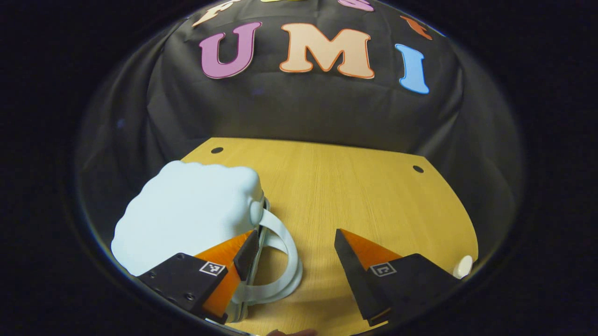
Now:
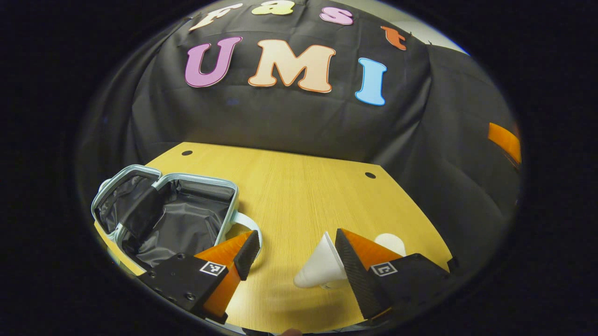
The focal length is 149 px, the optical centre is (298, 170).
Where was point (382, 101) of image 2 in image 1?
[426, 90]
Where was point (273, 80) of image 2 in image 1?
[308, 65]
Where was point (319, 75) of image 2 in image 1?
[359, 60]
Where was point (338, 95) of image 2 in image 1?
[382, 82]
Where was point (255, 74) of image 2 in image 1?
[287, 59]
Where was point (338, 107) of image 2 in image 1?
[384, 94]
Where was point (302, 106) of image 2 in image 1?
[345, 93]
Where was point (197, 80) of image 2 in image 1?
[218, 71]
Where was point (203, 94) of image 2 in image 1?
[227, 85]
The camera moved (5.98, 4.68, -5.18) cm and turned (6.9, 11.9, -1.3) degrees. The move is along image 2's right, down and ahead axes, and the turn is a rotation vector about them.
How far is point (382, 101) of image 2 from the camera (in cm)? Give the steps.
Match in image 1: (426, 90)
Lens distortion: too large to triangulate
Depth by eye ≈ 57.3 cm
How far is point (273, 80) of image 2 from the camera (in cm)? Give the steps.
Match in image 1: (308, 65)
Lens distortion: too large to triangulate
Depth by eye ≈ 50.0 cm
